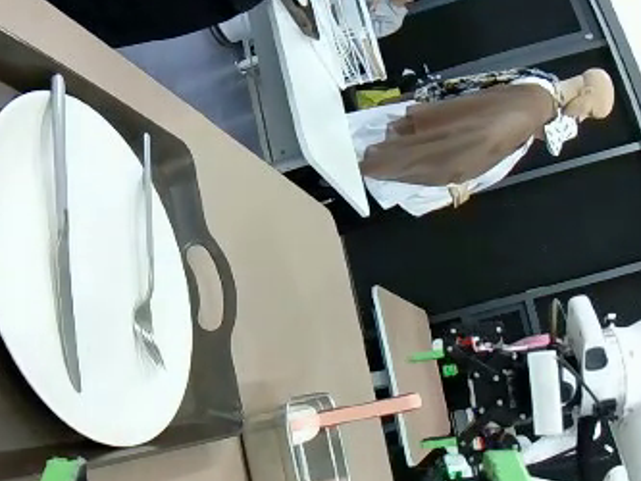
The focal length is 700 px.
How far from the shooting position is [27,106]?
43.4cm

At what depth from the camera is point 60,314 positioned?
425mm

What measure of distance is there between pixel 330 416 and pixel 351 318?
0.55m

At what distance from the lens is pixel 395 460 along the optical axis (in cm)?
204.4

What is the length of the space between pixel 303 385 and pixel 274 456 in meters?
0.26

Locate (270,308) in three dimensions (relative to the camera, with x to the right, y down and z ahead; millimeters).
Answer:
(-62, 84, 862)

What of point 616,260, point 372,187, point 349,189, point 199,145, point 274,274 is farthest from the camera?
point 616,260

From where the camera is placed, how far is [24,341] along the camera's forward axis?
1.234 feet

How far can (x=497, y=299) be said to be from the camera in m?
4.68

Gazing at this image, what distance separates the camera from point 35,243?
0.42m

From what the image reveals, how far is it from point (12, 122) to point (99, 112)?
13.0 centimetres

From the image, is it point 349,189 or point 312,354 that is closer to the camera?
point 312,354

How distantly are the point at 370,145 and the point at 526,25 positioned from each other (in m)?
2.75

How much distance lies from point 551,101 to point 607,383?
165.9 centimetres

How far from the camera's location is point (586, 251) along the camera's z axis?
14.700ft

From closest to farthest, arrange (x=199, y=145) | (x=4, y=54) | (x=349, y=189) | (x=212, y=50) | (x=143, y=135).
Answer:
1. (x=4, y=54)
2. (x=143, y=135)
3. (x=199, y=145)
4. (x=349, y=189)
5. (x=212, y=50)

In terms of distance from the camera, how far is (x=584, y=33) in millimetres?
4284

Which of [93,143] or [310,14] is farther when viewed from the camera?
[310,14]

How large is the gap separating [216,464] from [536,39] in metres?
4.38

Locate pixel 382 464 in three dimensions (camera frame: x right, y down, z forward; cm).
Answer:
(11.3, 39.6, 119.6)

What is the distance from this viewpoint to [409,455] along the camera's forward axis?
2089 mm

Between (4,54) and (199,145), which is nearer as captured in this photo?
(4,54)

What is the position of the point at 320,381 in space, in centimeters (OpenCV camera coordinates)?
(0.1, 19.8, 96.9)
